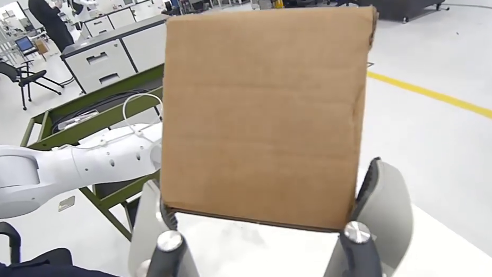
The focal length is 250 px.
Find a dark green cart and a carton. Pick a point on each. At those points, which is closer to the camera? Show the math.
Dark green cart: pixel (98, 116), depth ≈ 90.5 cm
Carton: pixel (264, 116), depth ≈ 9.1 cm
Compare the depths: 9.1 < 90.5
Closer: carton
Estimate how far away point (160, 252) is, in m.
0.082
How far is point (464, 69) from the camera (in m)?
1.908
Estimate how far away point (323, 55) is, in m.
0.086
